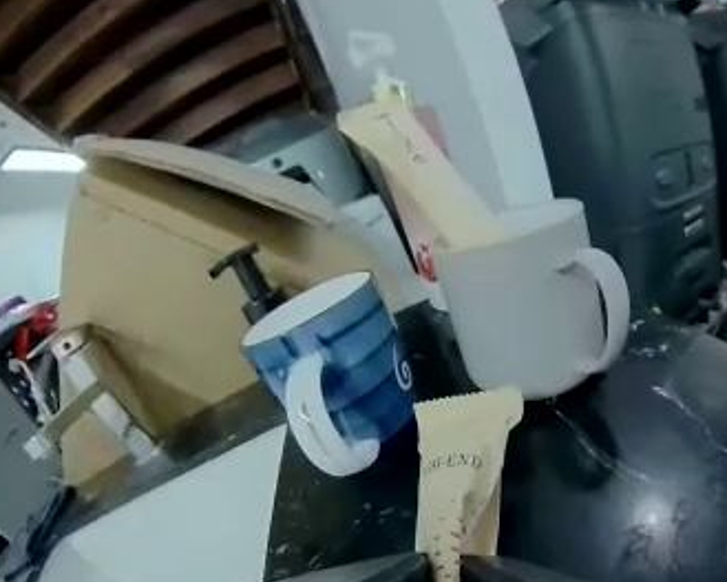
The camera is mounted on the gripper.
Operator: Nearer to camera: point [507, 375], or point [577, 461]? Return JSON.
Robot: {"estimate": "point [577, 461]"}
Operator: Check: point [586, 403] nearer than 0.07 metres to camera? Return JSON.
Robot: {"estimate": false}
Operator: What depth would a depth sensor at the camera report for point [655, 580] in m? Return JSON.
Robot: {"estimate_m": 0.052}
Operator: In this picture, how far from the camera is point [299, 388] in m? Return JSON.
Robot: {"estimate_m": 0.131}
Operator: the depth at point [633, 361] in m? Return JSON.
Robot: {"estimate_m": 0.147}
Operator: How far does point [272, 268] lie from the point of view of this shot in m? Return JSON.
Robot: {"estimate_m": 0.363}
